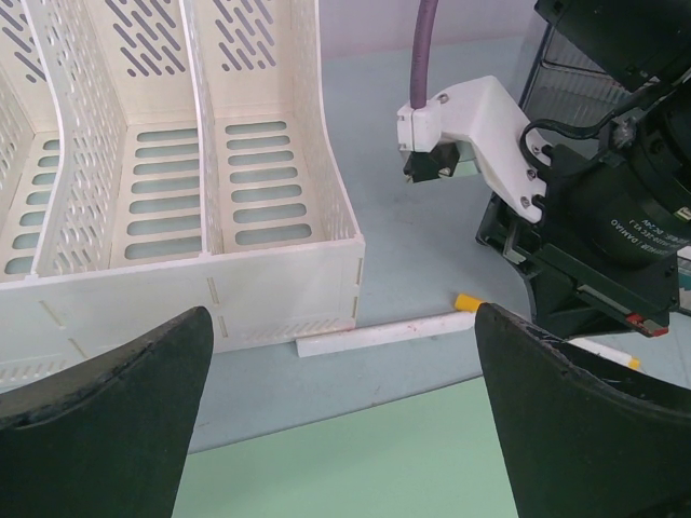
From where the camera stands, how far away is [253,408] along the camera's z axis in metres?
0.275

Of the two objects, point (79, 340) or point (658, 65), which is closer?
point (658, 65)

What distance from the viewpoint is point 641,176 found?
0.621 feet

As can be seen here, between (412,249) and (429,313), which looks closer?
(429,313)

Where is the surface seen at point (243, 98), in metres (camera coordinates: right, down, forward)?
(-0.095, -0.150, 0.433)

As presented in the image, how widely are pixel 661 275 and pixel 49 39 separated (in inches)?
14.20

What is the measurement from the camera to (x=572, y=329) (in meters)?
0.283

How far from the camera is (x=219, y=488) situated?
0.245 metres

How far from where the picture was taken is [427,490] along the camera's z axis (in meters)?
0.250

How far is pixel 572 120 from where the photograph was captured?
14.39 inches

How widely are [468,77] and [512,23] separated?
14.3cm

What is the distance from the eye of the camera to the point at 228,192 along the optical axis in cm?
37.7

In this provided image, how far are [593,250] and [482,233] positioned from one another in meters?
0.138

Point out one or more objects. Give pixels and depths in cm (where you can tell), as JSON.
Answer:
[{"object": "white marker", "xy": [382, 332], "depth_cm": 30.7}, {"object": "green sheet", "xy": [371, 453], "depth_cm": 26.1}, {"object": "yellow cap", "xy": [469, 303]}]

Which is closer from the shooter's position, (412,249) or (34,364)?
(34,364)

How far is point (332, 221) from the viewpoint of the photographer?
12.46 inches

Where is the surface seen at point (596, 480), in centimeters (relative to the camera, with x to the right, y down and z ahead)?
(4.2, 3.8, 7.8)

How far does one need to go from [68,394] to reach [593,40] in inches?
7.84
